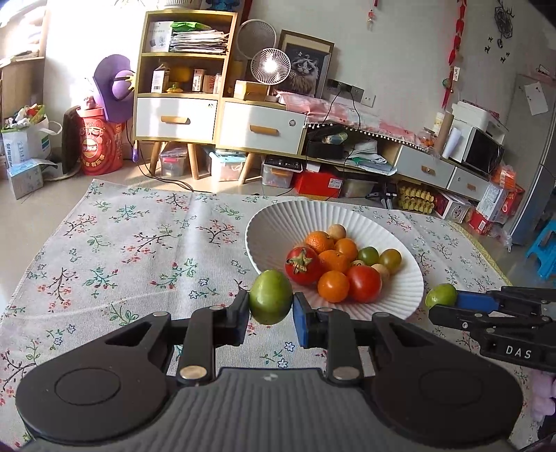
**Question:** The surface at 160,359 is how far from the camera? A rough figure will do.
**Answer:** 0.07 meters.

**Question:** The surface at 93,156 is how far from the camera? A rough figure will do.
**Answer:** 0.99 meters.

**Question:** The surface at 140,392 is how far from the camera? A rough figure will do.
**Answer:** 0.05 meters.

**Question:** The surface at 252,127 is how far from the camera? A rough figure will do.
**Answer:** 1.03 meters.

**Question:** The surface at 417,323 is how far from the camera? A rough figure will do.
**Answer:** 0.25 meters.

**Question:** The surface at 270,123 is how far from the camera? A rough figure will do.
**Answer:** 1.03 meters.

